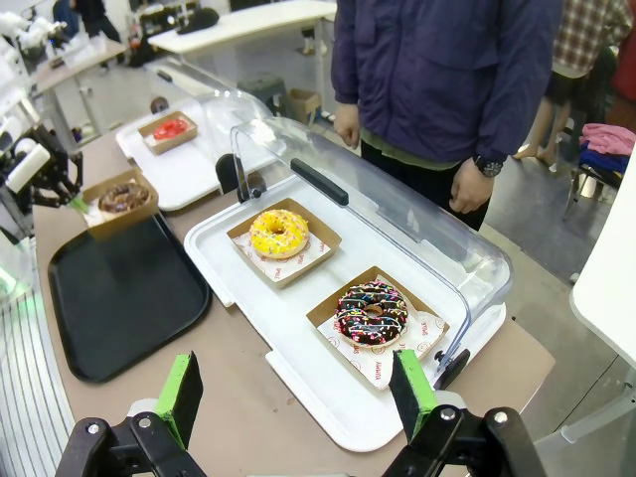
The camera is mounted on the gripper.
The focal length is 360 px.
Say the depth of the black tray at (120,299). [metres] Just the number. 0.558
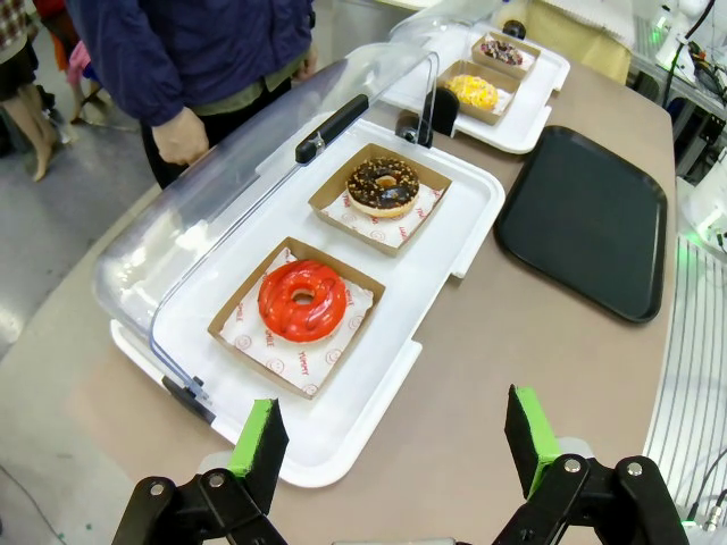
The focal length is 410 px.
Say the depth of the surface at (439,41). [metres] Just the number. 0.597
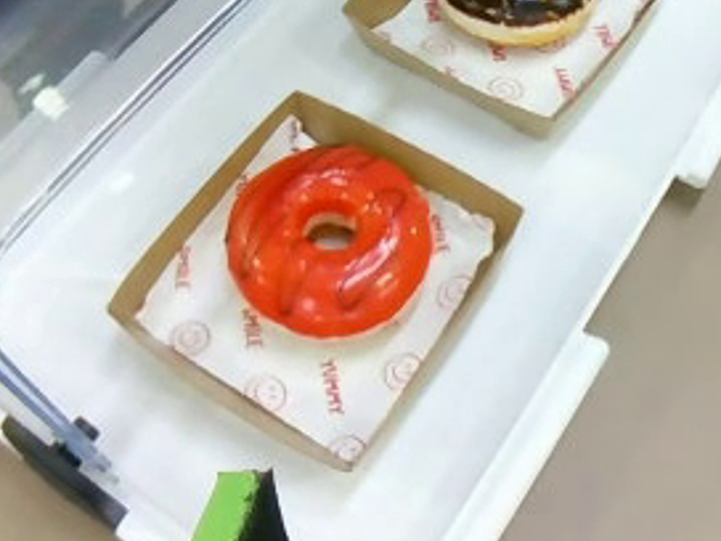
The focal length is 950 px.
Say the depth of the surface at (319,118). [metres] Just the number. 0.464
